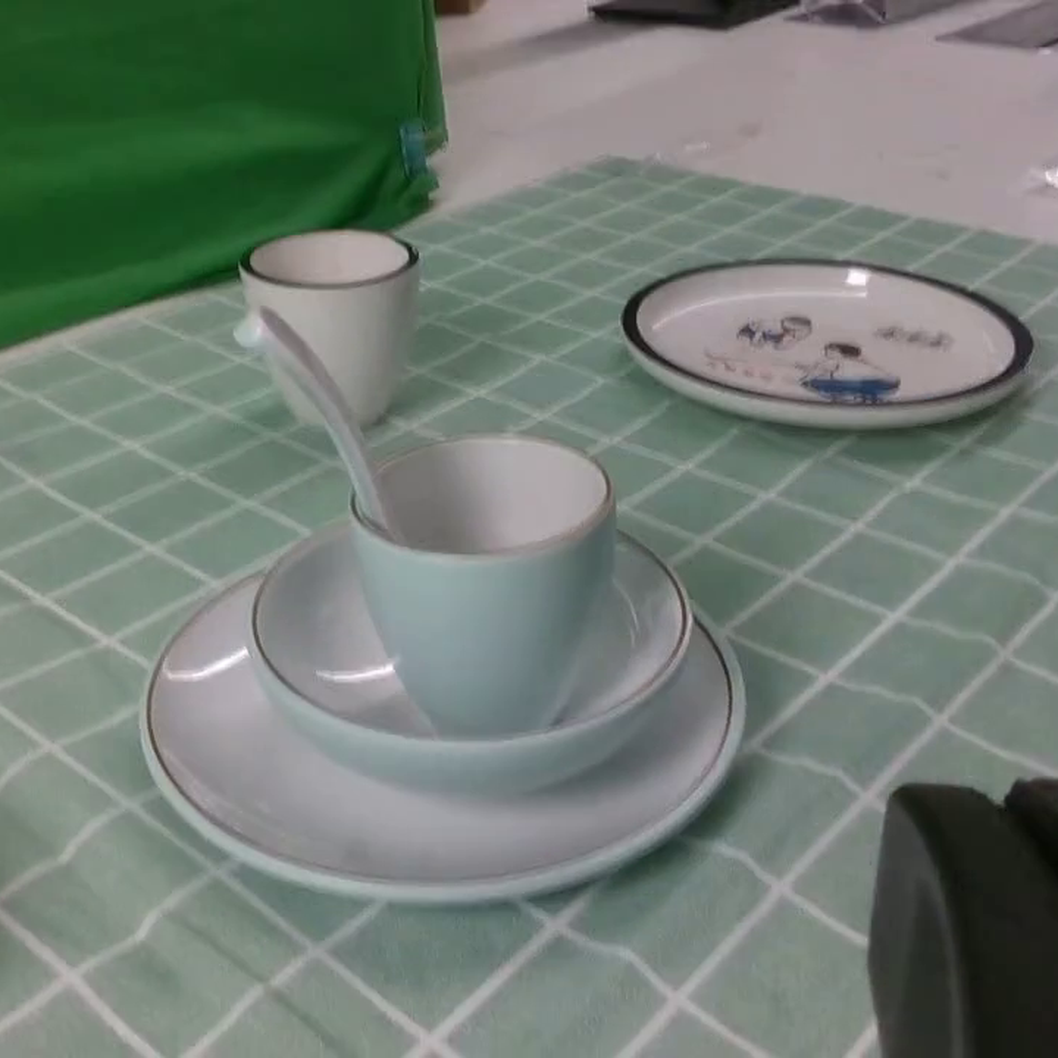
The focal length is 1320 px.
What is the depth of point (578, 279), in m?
0.77
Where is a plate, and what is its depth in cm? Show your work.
Position in the image: (808, 343)
Edges: (628, 344), (1032, 344)
Span in the image = 1032 - 628 = 404 px
Actual span ≈ 19.0 cm
Depth = focal length · actual span / span in the image = 1320 · 19.0 / 404 = 62.1 cm
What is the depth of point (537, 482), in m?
0.39
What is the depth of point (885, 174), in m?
0.96
